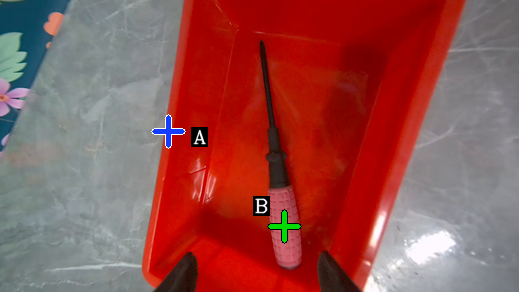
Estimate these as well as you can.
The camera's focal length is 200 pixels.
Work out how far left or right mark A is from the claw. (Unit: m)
Left by 0.050 meters
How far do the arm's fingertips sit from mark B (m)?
0.052 meters
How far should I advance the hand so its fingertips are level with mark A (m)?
0.055 meters
